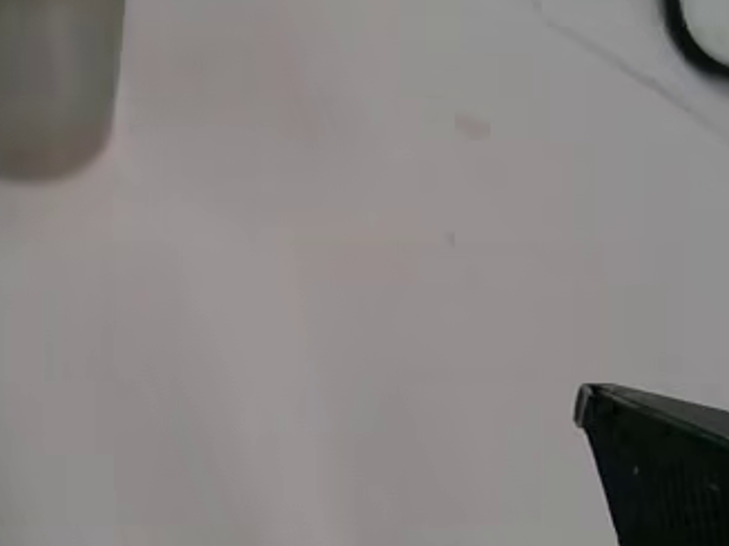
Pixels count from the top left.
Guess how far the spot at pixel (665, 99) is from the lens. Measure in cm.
33.4 cm, roughly.
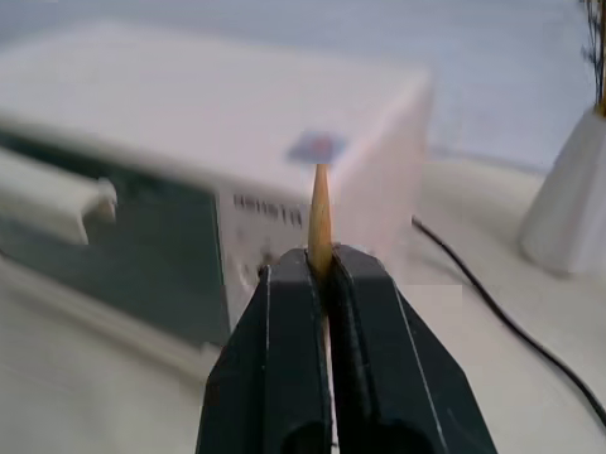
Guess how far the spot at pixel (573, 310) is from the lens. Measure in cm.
42.2 cm, roughly.
